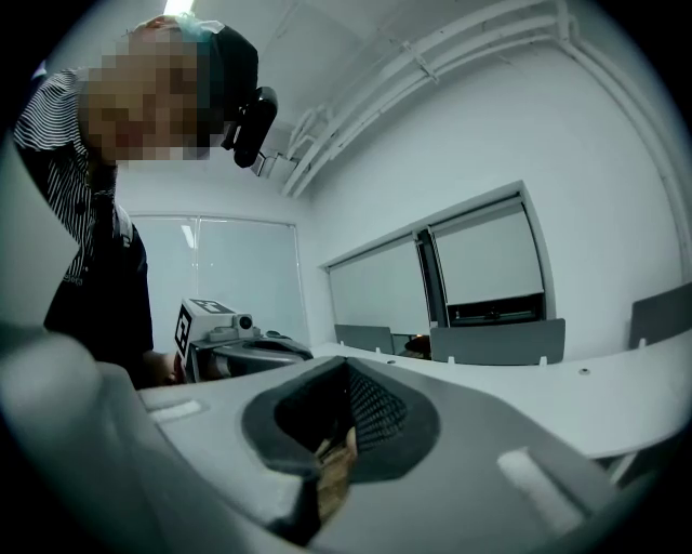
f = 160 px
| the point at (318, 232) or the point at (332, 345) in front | point at (332, 345) |
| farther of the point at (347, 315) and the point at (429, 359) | point at (347, 315) |
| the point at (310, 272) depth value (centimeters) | 210 |
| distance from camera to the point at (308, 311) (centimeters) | 198 |
